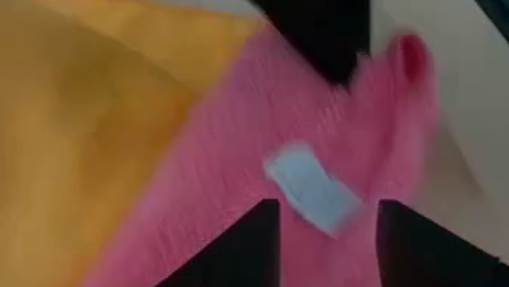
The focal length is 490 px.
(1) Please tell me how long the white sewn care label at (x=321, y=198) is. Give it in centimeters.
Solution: 3.5 centimeters.
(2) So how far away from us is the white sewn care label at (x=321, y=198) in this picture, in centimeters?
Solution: 17.6 centimeters.
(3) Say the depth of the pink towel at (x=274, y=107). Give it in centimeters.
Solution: 19.3 centimeters.
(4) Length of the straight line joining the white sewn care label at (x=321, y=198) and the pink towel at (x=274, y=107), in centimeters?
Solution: 4.1 centimeters.
